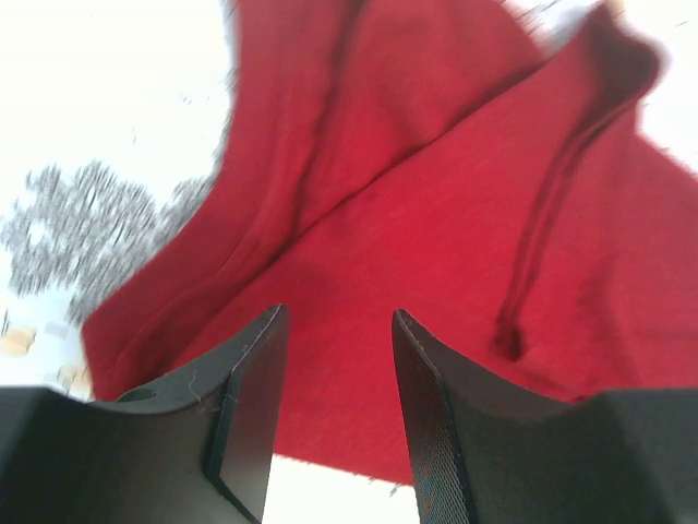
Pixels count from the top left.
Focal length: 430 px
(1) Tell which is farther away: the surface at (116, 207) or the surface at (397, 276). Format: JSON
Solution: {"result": "surface at (397, 276)"}
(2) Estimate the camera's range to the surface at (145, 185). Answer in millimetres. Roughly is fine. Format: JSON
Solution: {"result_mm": 160}
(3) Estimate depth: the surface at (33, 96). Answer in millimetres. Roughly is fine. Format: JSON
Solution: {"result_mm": 143}
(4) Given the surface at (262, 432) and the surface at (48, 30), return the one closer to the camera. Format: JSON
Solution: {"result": "surface at (262, 432)"}
